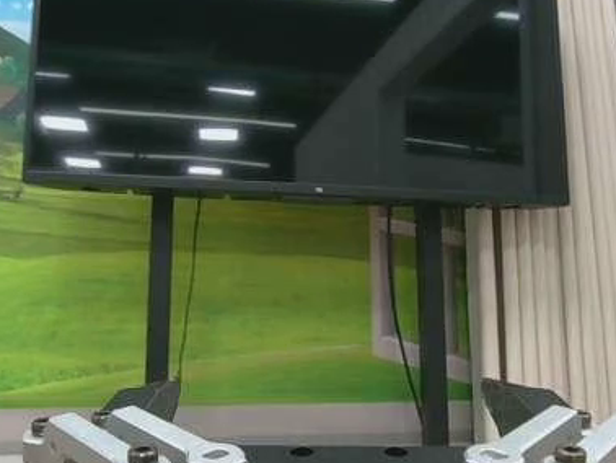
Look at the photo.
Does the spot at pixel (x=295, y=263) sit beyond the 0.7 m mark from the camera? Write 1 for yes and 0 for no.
1
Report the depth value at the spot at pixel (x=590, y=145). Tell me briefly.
Maybe 1.32 m.
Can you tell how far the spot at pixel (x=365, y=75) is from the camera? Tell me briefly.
Roughly 1.14 m from the viewpoint.
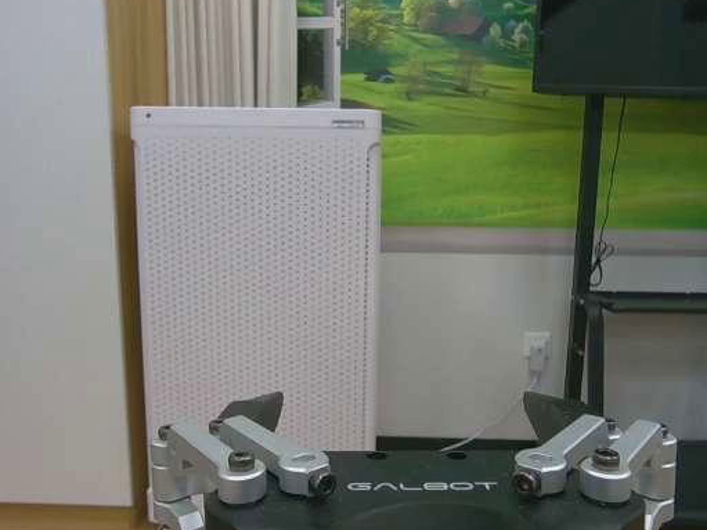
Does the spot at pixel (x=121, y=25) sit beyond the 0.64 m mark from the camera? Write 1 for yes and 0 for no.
1
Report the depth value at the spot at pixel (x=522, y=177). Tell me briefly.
Maybe 1.70 m.
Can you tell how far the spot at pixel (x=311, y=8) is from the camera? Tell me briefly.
Roughly 1.68 m from the viewpoint.
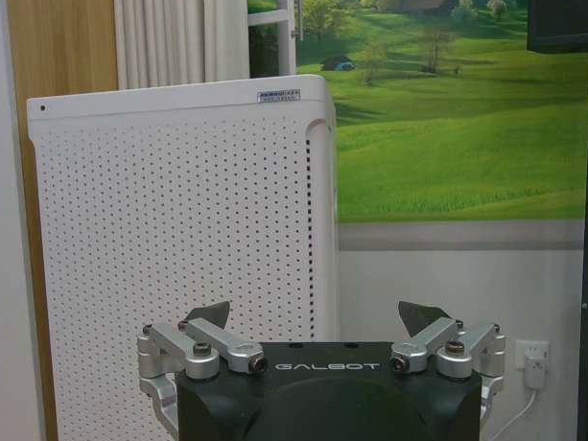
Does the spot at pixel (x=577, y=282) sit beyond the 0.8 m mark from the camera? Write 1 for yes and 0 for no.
1
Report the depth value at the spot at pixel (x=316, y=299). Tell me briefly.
Maybe 0.63 m.
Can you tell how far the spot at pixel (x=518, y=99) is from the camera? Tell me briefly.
Roughly 1.00 m from the viewpoint.
